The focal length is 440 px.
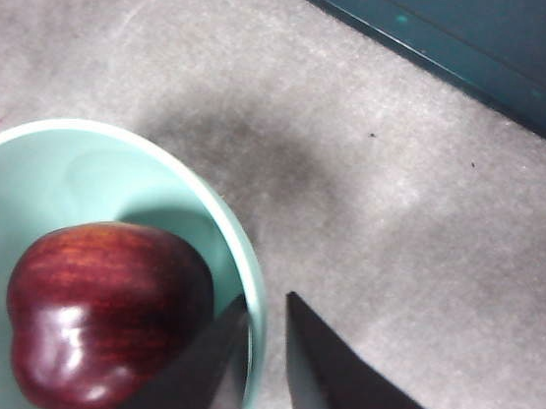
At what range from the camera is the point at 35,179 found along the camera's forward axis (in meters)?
0.145

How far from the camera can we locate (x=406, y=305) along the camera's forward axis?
15.5 cm

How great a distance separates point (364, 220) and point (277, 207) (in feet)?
0.104

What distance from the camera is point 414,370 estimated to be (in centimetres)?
15.4

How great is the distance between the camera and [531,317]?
0.477ft

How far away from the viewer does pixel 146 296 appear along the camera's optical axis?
0.409ft

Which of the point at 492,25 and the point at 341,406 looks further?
the point at 492,25

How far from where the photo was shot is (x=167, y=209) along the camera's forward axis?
160 mm

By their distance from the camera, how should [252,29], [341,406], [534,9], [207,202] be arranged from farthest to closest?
[252,29] > [534,9] > [207,202] > [341,406]

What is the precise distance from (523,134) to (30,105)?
0.193 metres

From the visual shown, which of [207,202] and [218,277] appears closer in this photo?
[207,202]

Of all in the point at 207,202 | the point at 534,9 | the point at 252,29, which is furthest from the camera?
the point at 252,29

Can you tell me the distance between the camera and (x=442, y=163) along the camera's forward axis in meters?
0.152

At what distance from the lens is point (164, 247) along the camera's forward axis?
0.136 metres

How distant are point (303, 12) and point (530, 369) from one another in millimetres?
144

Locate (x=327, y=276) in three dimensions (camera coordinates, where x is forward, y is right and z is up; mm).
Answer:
(161, 20, -26)

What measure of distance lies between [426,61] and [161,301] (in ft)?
0.374

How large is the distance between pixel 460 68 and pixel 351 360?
10.5cm

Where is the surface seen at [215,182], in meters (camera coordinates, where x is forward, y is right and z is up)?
(0.171, -0.022, 0.009)

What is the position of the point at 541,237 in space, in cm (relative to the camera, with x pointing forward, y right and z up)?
(14.5, 8.6, -1.1)

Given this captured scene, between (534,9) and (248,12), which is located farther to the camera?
(248,12)

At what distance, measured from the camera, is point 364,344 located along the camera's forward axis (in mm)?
158

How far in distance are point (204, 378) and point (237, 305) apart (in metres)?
0.034
